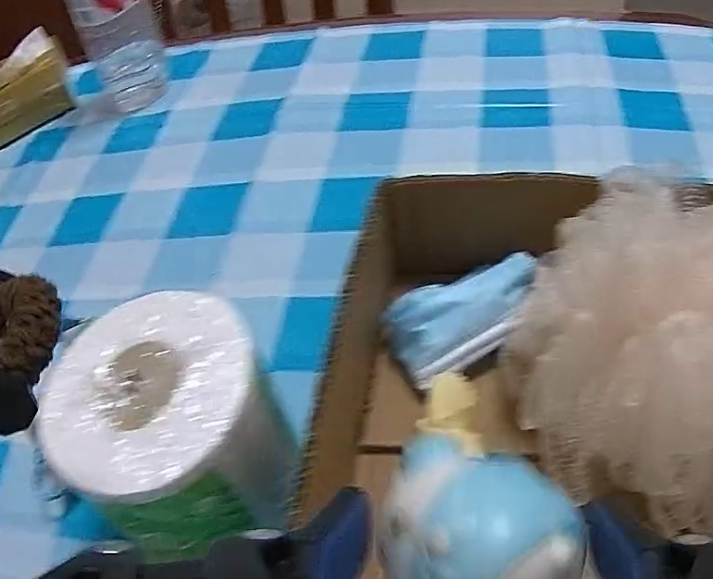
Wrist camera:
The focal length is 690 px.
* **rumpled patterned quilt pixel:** no rumpled patterned quilt in this image
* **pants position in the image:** pants not found
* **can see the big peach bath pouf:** yes
